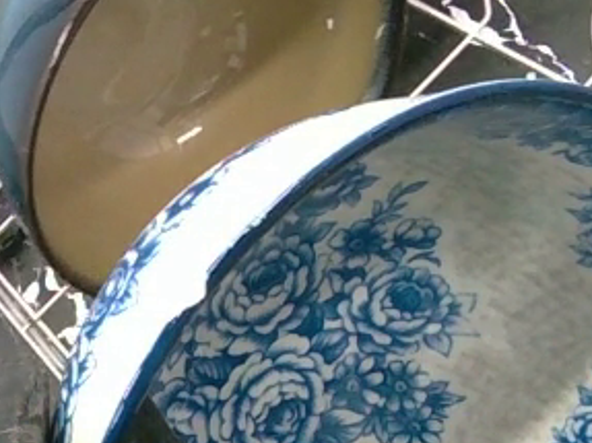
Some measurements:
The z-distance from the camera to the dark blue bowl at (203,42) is 10.0 inches.
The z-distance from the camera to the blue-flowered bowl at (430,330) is 7.1 inches.
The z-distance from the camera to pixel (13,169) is 8.3 inches.
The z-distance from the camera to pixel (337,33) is 10.9 inches.
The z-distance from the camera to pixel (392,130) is 4.4 inches.
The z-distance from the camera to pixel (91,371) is 4.2 inches.
